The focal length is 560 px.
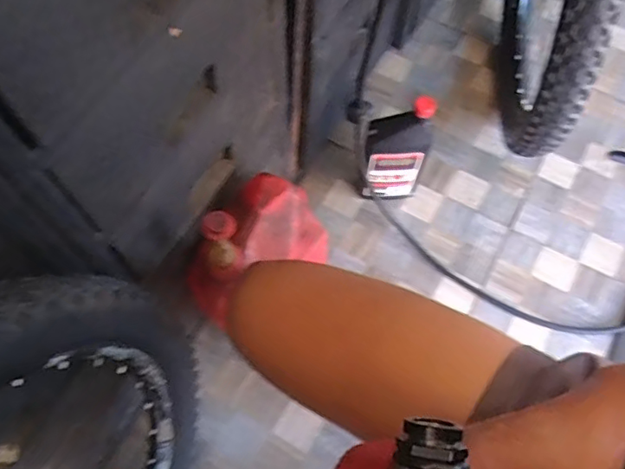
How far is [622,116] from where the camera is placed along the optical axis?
1.184m

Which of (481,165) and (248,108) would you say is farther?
(481,165)

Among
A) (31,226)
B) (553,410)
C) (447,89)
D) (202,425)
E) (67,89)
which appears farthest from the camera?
(447,89)

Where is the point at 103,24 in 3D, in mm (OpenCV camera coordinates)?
(-145, -146, 387)

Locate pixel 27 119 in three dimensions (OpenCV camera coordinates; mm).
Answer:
(-188, -76, 368)

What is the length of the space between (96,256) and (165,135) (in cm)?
13.9

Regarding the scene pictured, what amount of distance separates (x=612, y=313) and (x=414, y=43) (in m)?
0.698

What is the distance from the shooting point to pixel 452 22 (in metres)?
1.265

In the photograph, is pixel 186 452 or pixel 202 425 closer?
pixel 186 452

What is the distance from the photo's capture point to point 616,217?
42.86 inches

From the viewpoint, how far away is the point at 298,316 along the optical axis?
0.477m

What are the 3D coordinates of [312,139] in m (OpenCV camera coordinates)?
(0.001, -0.187, 1.097)

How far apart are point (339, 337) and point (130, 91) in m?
0.270

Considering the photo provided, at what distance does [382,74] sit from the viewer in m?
1.196

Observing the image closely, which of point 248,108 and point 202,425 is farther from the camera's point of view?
point 202,425

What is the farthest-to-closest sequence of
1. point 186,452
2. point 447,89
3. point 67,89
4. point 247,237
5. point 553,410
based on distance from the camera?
point 447,89, point 186,452, point 247,237, point 67,89, point 553,410

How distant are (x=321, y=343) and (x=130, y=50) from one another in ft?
0.917

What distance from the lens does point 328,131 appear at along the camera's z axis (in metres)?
1.114

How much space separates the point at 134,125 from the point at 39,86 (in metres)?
0.142

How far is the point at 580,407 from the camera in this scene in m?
0.338

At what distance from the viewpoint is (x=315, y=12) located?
2.494 feet

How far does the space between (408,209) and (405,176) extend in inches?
3.57

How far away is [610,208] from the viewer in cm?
109.6
